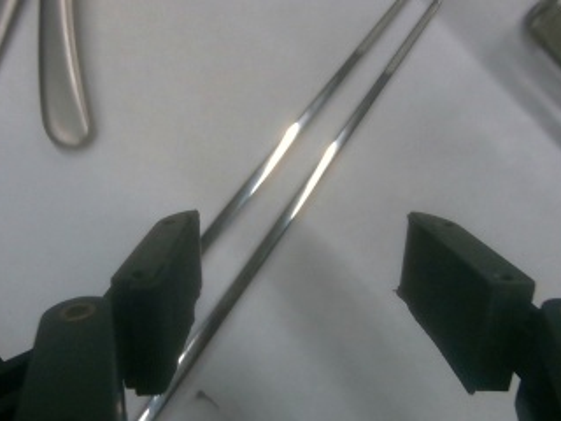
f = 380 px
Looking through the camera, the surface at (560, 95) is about 6.3 in away.
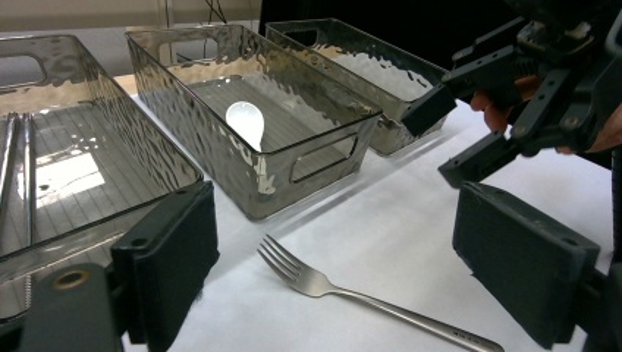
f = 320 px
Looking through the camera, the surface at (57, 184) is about 10.6 in away.
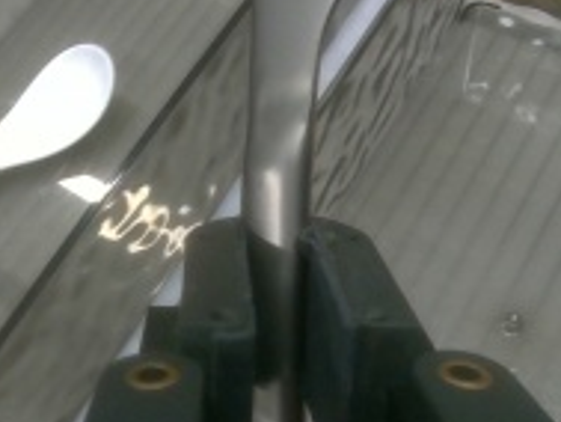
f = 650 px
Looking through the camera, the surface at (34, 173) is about 10.9 in away.
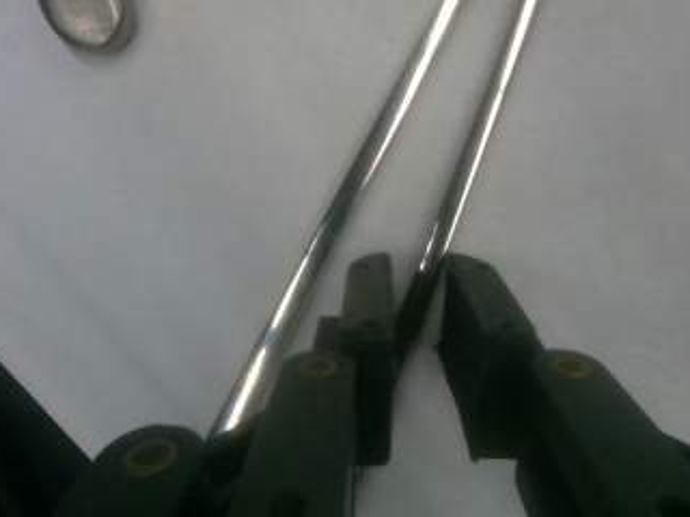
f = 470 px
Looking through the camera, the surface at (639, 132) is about 3.9 in away.
